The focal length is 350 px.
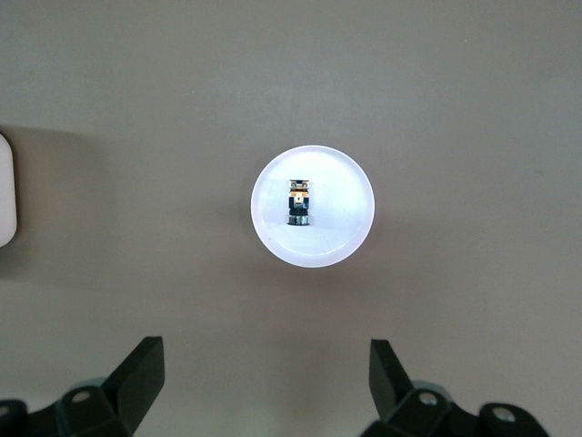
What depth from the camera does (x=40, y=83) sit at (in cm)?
53.6

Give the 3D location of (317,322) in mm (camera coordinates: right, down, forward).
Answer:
(40, 170, 582)

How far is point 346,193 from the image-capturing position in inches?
21.01

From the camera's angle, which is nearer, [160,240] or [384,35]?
[384,35]

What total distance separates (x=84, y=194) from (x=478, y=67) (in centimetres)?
63.0

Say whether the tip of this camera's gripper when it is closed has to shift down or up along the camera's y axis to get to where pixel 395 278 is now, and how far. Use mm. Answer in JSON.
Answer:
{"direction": "down", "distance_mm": 33}

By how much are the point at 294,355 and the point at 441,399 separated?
20.59 inches

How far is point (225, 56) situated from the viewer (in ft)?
1.68

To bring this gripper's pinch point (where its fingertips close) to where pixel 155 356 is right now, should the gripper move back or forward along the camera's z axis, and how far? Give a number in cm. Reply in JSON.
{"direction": "back", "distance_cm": 2.3}

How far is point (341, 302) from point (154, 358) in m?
0.46

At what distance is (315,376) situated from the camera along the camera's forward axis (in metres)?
0.60

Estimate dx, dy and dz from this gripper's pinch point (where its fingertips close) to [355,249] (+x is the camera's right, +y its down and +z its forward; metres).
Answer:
(0.106, -0.014, 0.380)

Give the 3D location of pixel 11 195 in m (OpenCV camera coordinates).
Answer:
(-0.451, -0.040, 0.558)

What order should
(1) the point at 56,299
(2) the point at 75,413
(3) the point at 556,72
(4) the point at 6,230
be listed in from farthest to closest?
1. (1) the point at 56,299
2. (4) the point at 6,230
3. (3) the point at 556,72
4. (2) the point at 75,413

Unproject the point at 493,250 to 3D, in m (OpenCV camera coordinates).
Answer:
(0.310, 0.048, 0.543)

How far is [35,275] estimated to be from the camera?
59.6cm

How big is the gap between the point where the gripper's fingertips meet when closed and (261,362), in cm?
47.6

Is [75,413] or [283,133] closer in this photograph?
[75,413]

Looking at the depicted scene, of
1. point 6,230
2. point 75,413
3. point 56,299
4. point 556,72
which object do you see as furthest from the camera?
point 56,299

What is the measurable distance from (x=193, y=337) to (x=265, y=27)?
1.652 feet

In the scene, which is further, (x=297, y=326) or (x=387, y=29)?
(x=297, y=326)

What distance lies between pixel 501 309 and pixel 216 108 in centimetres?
54.6

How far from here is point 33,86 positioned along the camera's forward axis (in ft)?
1.76

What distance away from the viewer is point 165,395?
2.047ft

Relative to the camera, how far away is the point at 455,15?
0.49 metres

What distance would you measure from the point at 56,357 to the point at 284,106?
0.59 metres

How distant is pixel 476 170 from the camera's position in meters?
0.52
